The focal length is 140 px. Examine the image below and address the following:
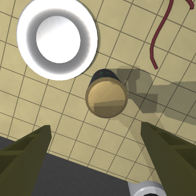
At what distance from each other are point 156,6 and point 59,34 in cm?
19.0

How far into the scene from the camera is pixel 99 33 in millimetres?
277

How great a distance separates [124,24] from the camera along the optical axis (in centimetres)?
27.1

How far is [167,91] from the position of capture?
1.006 feet

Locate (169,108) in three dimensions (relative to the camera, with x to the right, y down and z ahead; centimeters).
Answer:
(15.7, 2.3, 31.7)

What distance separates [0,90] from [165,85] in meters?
0.356

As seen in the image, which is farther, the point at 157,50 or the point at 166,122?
the point at 166,122

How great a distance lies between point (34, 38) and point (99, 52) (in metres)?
0.131

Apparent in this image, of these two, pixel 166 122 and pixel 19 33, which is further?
pixel 166 122

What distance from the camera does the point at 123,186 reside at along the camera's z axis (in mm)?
1497

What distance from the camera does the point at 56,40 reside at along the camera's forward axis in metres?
0.278

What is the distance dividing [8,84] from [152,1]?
1.095 ft

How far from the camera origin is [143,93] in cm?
30.9

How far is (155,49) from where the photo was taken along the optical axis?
0.930ft

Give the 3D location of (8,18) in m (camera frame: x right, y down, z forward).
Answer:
(-0.174, -0.155, 0.272)

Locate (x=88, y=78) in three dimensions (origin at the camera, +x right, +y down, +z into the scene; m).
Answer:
(-0.020, -0.041, 0.302)

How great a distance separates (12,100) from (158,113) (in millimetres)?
327

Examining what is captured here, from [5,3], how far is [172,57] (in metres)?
0.339

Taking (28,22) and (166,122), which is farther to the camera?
(166,122)

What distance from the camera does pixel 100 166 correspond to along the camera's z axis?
363 mm

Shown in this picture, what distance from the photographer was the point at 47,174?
1.476 metres
